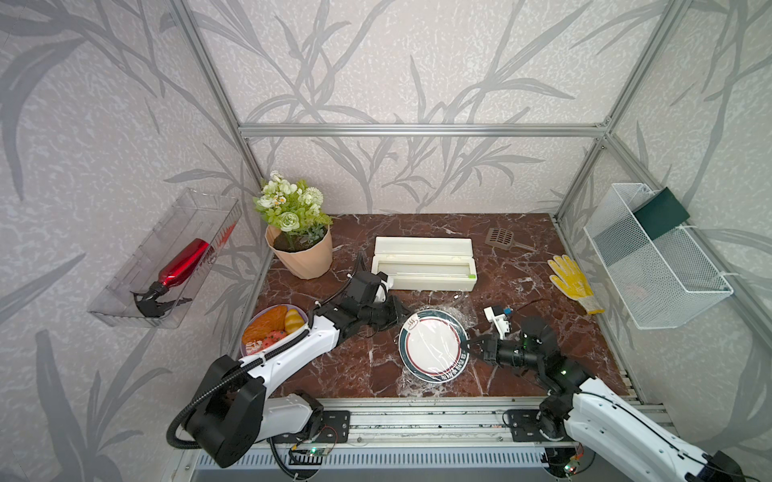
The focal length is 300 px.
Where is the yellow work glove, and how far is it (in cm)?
(571, 282), 102.4 cm
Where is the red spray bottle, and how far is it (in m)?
(191, 257), 0.655 m
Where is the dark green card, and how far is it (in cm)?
(661, 213), 74.2 cm
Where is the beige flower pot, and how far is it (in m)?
(314, 262), 0.917 m
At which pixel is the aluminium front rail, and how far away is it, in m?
(406, 421), 0.763 m
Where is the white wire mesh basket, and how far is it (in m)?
(672, 283), 0.613 m
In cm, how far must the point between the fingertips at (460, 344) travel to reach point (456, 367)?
5.7
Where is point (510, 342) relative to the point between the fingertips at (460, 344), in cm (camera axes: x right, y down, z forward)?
10.7, -2.7, -6.2
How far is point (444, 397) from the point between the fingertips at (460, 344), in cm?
16.5
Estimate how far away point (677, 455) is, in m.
0.448
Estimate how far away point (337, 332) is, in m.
0.579
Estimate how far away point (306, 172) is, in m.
1.114
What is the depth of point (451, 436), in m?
0.739
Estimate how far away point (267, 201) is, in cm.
84.7
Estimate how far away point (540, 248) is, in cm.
113.0
